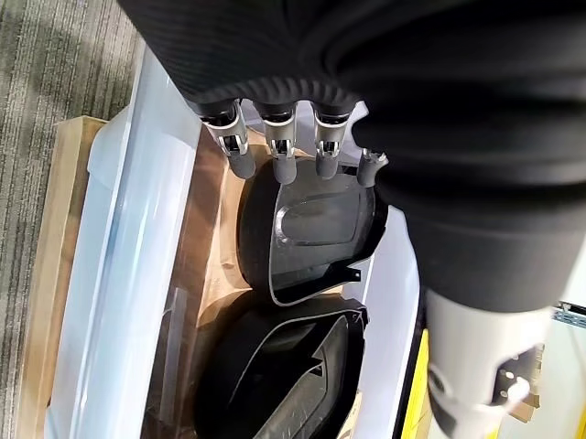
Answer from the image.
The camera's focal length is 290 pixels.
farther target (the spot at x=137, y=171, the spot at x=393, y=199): The spot at x=137, y=171.
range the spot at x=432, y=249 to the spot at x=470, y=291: 1.2 cm.
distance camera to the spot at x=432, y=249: 6.3 cm.
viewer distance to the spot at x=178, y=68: 7.8 cm.
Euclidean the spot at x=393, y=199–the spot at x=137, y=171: 9.1 cm.
